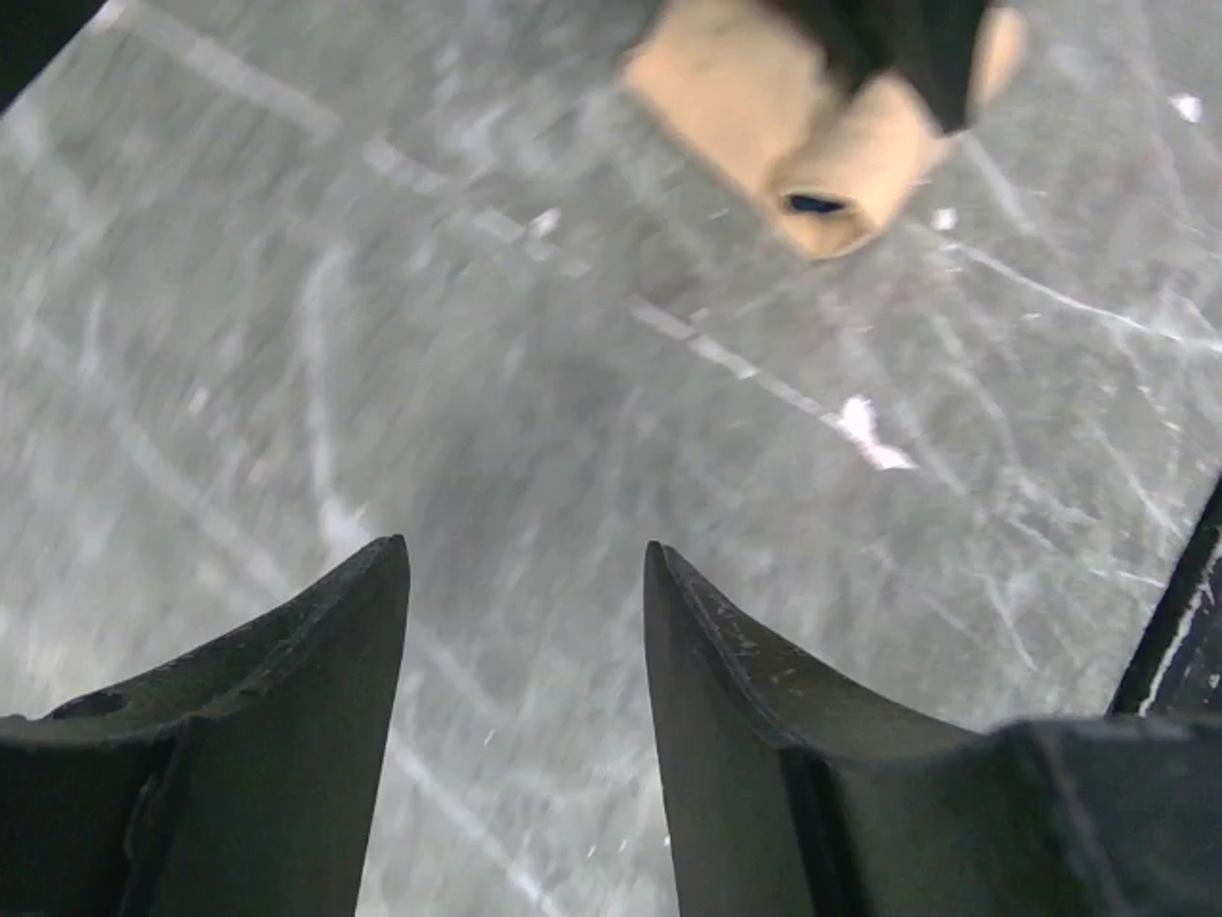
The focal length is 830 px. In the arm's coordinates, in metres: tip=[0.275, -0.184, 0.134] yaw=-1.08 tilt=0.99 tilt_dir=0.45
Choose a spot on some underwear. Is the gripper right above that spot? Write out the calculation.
Underwear: at (747, 96)
Spot straight below the gripper: (513, 556)
Gap right in the image ≈ 0.074 m
Gap up in the image ≈ 0.153 m
Image right, in the arm's axes = (cos(yaw), sin(yaw)) = (cos(-1.08), sin(-1.08)) = (0.471, -0.882)
Image up, in the arm's axes = (-sin(yaw), cos(yaw)) = (0.882, 0.471)
Move = gap right * image right + gap up * image up = 0.074 * (0.471, -0.882) + 0.153 * (0.882, 0.471) = (0.170, 0.007) m
Goal = tip + move = (0.275, -0.184) + (0.170, 0.007) = (0.445, -0.177) m
Distance to move = sqrt(0.170^2 + 0.007^2) = 0.170 m
Lined up (within 0.02 m)? 0.170 >= 0.02, so no
